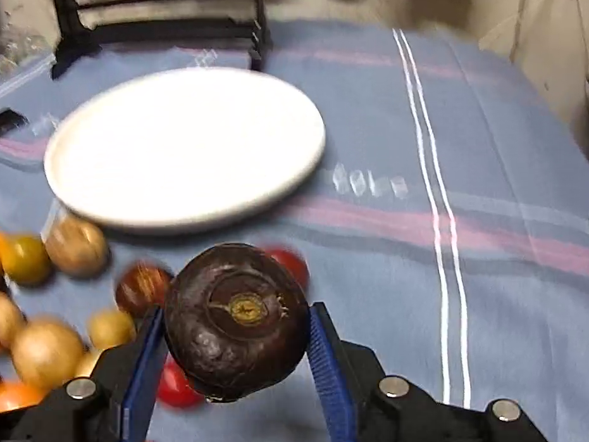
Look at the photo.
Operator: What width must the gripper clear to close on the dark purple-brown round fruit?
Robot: Approx. 1.6 inches.
